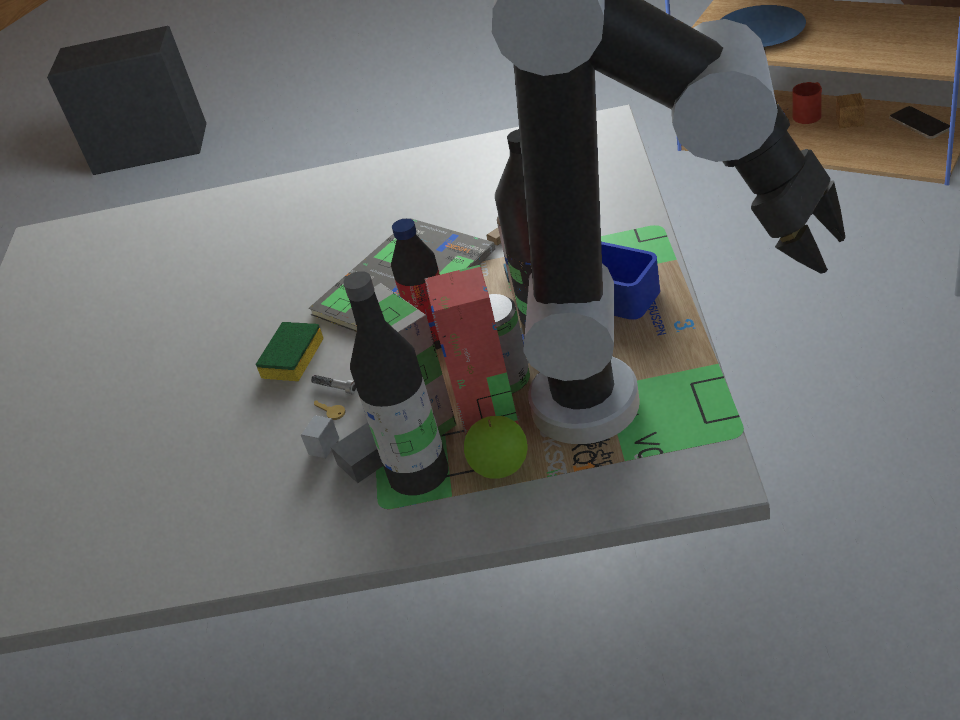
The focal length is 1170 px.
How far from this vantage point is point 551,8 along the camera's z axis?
105.4 cm

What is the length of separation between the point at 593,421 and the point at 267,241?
737 millimetres

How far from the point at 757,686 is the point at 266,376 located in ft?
2.99

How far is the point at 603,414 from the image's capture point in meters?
1.40

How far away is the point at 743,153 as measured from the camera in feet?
3.92

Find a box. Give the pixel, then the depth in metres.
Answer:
(470,345), 1.341 metres

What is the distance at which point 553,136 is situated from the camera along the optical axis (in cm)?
116.2

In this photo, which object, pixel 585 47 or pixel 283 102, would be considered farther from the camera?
pixel 283 102

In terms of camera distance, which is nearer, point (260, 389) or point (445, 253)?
point (260, 389)

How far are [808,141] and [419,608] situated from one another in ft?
5.26

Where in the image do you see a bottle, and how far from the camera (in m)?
(393, 396), 1.298 m

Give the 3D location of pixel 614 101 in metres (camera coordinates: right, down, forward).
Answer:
(0.378, -0.726, 3.274)

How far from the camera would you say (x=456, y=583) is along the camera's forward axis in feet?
6.90

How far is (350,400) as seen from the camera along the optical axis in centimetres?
155.6

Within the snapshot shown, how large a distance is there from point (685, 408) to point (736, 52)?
451mm

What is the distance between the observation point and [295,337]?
64.35 inches

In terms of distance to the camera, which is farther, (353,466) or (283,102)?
(283,102)

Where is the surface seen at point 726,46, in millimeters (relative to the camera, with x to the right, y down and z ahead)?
(248, -316, 1174)

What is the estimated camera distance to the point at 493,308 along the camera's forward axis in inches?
57.02
